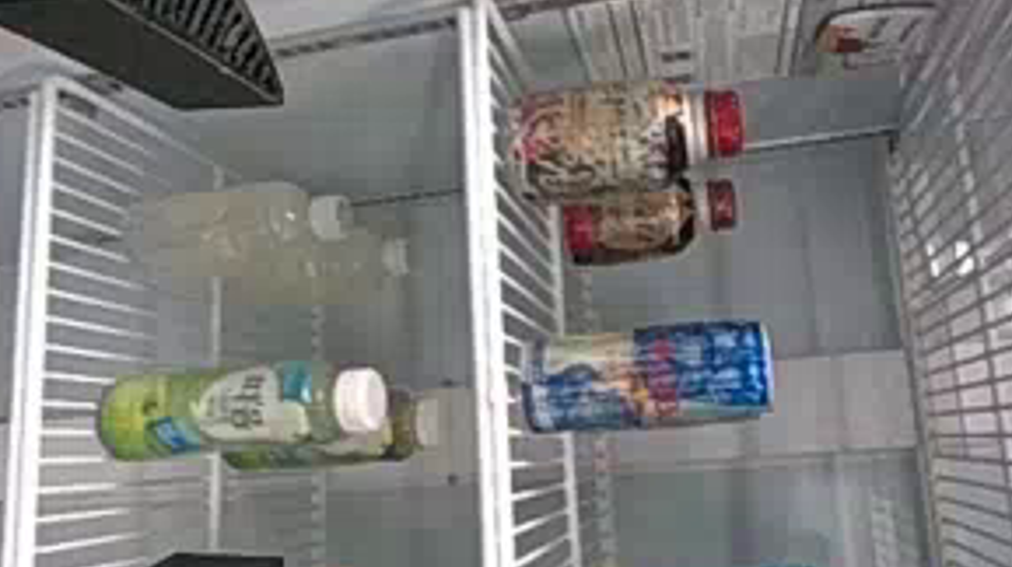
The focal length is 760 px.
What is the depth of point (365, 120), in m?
0.575
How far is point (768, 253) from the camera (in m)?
0.704
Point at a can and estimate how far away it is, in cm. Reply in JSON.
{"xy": [649, 376], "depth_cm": 39.7}
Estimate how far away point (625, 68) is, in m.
0.529
